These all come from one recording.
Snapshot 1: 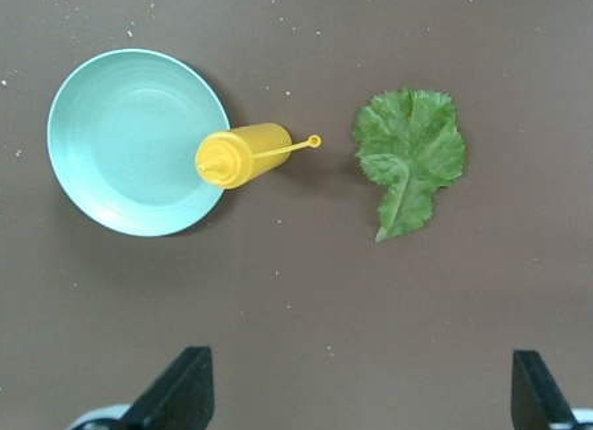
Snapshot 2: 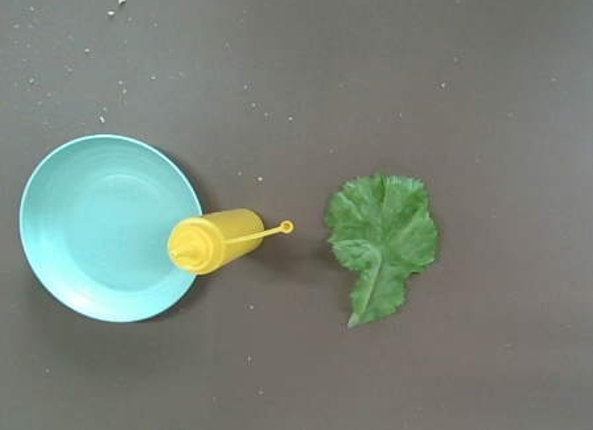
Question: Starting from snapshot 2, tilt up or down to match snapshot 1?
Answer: Down

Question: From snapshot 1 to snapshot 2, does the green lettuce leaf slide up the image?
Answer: No

